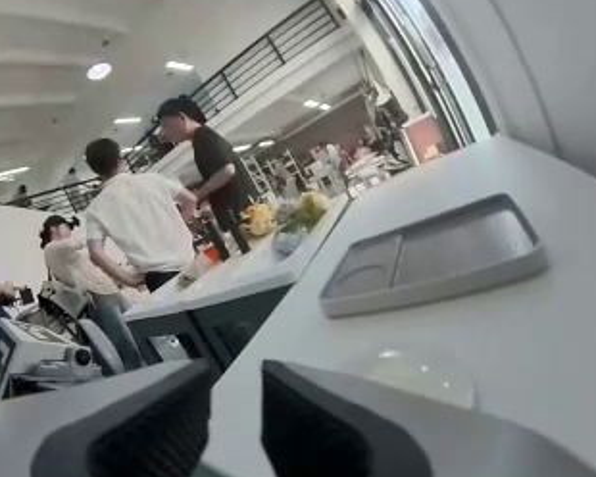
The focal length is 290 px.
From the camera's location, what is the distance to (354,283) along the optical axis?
49.4cm

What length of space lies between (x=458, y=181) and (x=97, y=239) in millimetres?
1491

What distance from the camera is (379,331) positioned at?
379 mm

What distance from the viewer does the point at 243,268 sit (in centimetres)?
92.3

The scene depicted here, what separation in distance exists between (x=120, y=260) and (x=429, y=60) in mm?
2989

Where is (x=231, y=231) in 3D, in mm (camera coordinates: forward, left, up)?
(1089, 251, 25)

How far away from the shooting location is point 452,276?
0.355 m

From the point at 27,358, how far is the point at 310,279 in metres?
0.539

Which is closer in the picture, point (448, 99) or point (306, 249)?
point (306, 249)

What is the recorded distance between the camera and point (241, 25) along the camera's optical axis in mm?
4410

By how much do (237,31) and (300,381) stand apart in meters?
5.865

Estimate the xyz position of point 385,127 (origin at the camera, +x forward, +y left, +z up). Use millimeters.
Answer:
(4036, -1289, 1548)

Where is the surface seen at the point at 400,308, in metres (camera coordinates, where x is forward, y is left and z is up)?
(0.401, -0.142, -0.096)

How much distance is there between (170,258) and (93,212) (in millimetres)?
473

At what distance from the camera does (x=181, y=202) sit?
1464 millimetres

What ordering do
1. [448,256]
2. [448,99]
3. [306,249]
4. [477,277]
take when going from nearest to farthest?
1. [477,277]
2. [448,256]
3. [306,249]
4. [448,99]

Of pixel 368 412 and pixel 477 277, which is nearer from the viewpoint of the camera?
pixel 368 412

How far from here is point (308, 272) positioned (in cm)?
70.7

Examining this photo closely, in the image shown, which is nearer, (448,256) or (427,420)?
(427,420)

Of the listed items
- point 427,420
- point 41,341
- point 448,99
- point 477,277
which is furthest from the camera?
point 448,99

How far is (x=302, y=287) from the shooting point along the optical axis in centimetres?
63.7

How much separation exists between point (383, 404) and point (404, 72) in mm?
4680

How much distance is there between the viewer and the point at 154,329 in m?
0.971
